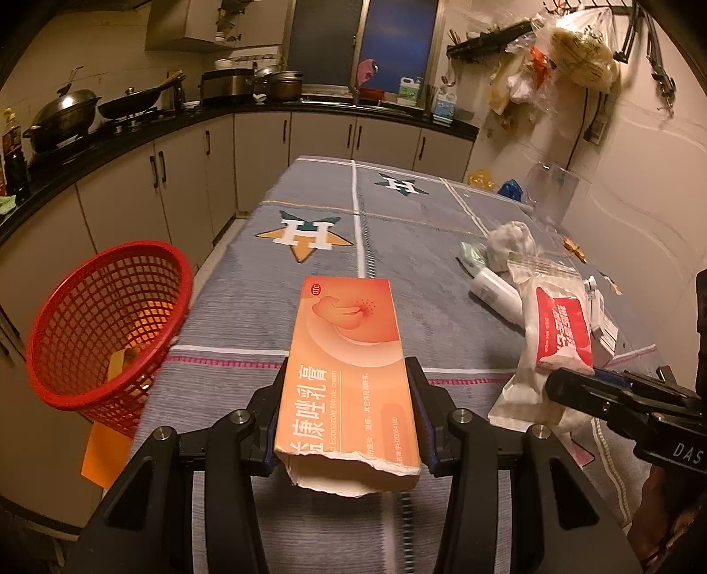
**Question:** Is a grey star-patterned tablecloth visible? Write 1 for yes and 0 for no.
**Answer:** 1

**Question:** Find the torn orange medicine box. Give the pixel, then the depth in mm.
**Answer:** (349, 353), 106 millimeters

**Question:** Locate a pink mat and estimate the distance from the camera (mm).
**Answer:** I can't tell, because I don't see any pink mat.

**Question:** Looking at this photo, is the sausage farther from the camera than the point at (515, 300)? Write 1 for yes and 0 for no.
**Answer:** I don't see a sausage.

